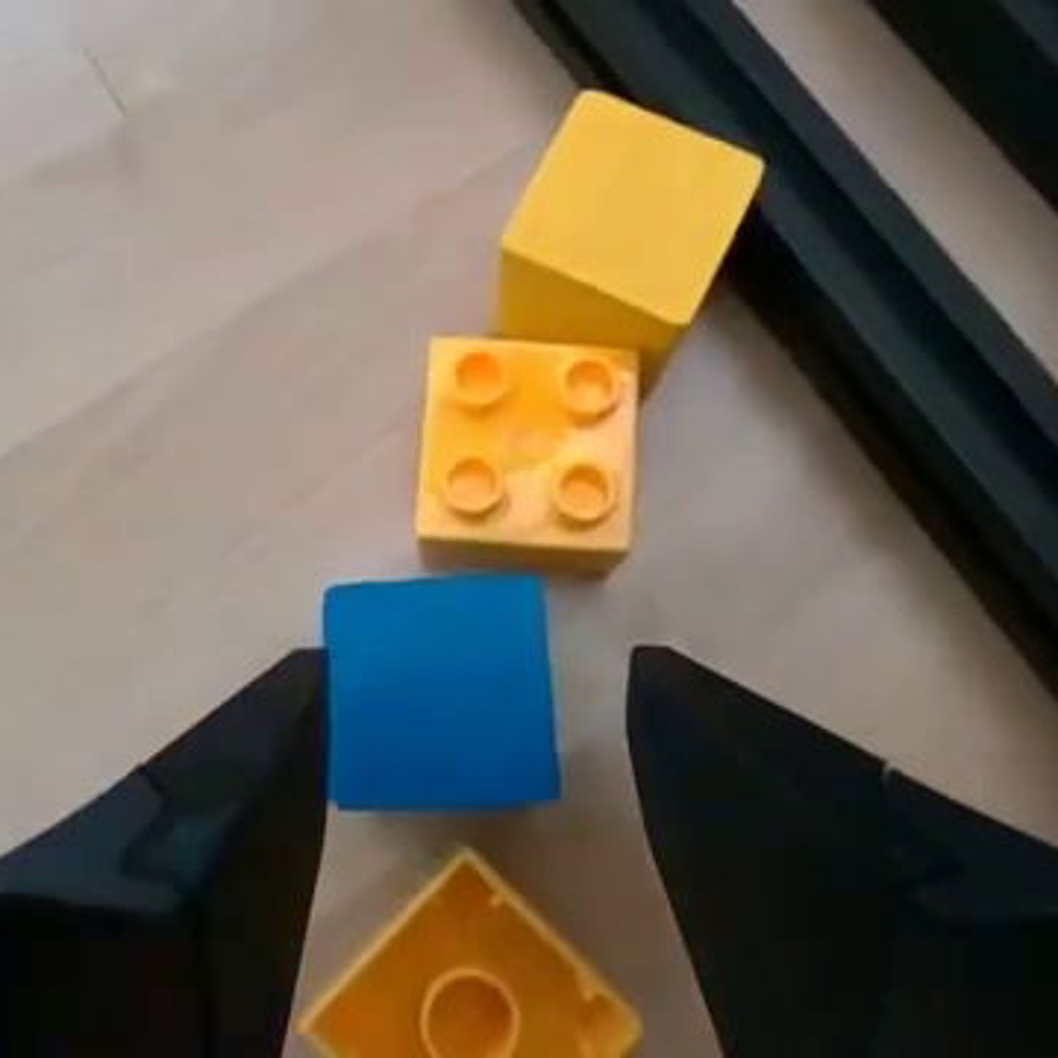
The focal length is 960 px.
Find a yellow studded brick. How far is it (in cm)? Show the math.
Pixel: (530, 456)
Edge pixels: (521, 555), (537, 341)
Size in pixels = sqrt((537 - 521)^2 + (555 - 341)^2) = 215 px
Actual size: about 3.3 cm
Distance = focal length * actual size / size in pixels = 960 * 3.3 / 215 = 14.7 cm
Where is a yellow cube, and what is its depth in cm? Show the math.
Pixel: (627, 218)
Edge pixels: (568, 342), (672, 121)
Size in pixels = sqrt((672 - 568)^2 + (342 - 121)^2) = 244 px
Actual size: about 3.6 cm
Distance = focal length * actual size / size in pixels = 960 * 3.6 / 244 = 14.2 cm
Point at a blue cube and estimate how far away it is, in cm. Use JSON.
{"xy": [445, 692], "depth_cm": 12.9}
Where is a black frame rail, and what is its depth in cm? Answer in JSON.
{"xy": [938, 351], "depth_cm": 14.6}
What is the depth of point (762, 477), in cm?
16.2
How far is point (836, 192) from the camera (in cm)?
15.1
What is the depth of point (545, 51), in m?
0.18
